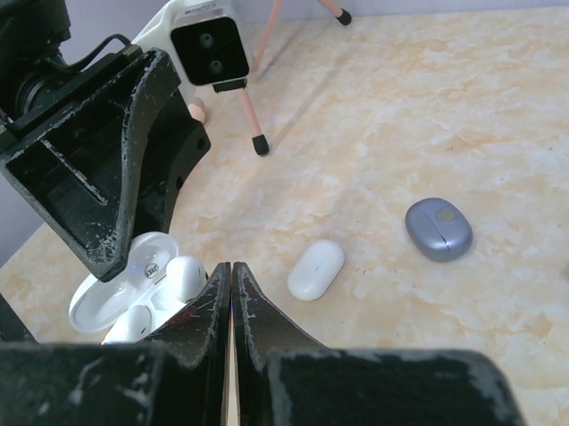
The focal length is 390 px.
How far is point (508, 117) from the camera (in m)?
0.412
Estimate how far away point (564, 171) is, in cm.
35.1
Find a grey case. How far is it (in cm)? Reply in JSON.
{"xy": [439, 227], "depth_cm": 33.8}
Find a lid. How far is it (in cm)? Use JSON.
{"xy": [102, 299], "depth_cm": 15.7}
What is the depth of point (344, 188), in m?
0.445
